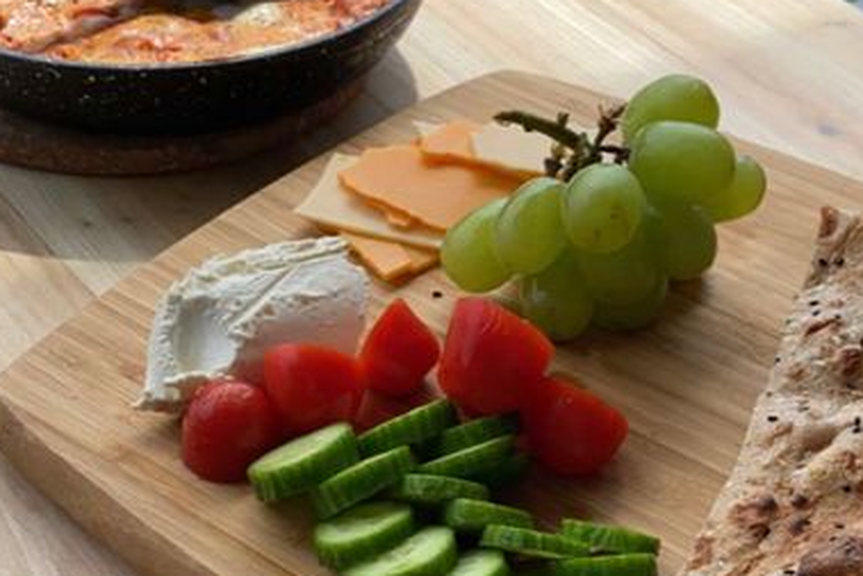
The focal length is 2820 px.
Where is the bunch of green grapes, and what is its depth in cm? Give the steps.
Position in the image: (613, 217)
Edge pixels: (470, 292), (729, 144)
Span in pixels = √((729 - 470)² + (292 - 144)²) = 298 px
True span ≈ 8.7 cm
Depth = focal length · true span / span in pixels = 2820 · 8.7 / 298 = 82.3 cm
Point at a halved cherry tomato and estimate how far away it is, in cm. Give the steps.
Position in the image: (490, 356)
Edge pixels: (477, 294), (504, 410)
Span in pixels = √((504 - 477)² + (410 - 294)²) = 119 px
True span ≈ 3.2 cm
Depth = focal length · true span / span in pixels = 2820 · 3.2 / 119 = 75.8 cm
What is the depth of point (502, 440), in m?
0.749
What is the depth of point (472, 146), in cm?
87.7
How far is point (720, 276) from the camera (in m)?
0.849
